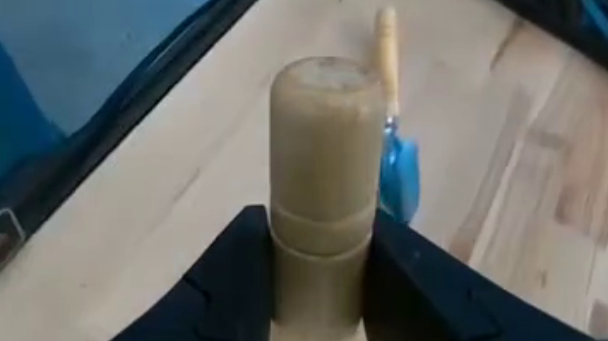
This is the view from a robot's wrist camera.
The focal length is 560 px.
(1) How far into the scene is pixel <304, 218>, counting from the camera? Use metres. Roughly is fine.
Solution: Maybe 0.09 metres.
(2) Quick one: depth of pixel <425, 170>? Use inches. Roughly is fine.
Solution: 16 inches or so.
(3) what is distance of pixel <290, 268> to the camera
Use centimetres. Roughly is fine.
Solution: About 9 centimetres from the camera.
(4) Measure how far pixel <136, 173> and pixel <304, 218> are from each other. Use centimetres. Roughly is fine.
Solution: Straight line: 27 centimetres.
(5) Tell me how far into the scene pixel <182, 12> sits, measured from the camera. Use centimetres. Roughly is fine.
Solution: I'd say 41 centimetres.
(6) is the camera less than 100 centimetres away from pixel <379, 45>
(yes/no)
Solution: Yes.
